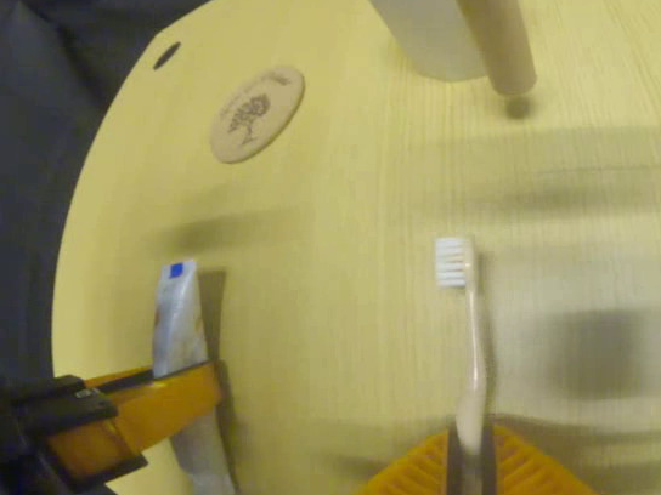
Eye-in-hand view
(1) Is the distance from the camera to the spot at <397, 369> greater than the distance to the spot at <423, 90>?
[a] Yes [b] No
Solution: b
(2) Is the distance from the camera to the spot at <422, 461> greater than the distance to the spot at <310, 365>?
[a] Yes [b] No
Solution: b
(3) Is the distance from the camera to the spot at <461, 262> greater than the distance to the spot at <400, 63>?
[a] No [b] Yes
Solution: a
(4) depth of the spot at <270, 269>
[a] 230 mm [b] 140 mm
Solution: a
(5) What is the Euclidean distance between the spot at <270, 269> and the spot at <310, 365>?
[a] 67 mm [b] 274 mm [c] 33 mm [d] 136 mm
Solution: a
(6) Distance from the spot at <397, 369> to the spot at <422, 461>?
[a] 224 mm [b] 33 mm [c] 119 mm [d] 63 mm
Solution: d
(7) How long would a straight line from the spot at <461, 262> to the spot at <423, 90> be?
[a] 124 mm [b] 84 mm
Solution: a
